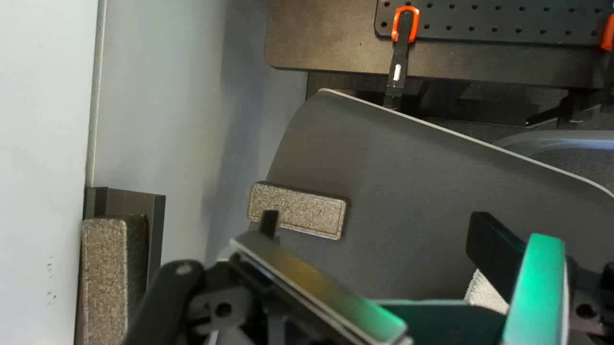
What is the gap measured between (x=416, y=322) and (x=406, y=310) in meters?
0.017

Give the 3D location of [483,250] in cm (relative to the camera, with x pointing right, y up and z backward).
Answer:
(7.4, -3.2, -14.9)

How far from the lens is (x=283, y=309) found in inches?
3.55

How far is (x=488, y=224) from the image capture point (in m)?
0.147

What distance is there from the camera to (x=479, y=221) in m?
0.153

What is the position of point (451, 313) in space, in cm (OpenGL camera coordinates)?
(3.6, -3.6, -8.9)

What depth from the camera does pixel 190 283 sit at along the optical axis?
0.319 ft

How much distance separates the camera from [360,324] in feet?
0.241

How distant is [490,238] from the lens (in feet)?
0.471

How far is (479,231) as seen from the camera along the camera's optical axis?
6.01 inches

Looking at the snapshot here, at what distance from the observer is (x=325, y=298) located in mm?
84

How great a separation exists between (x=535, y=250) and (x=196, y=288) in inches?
4.19
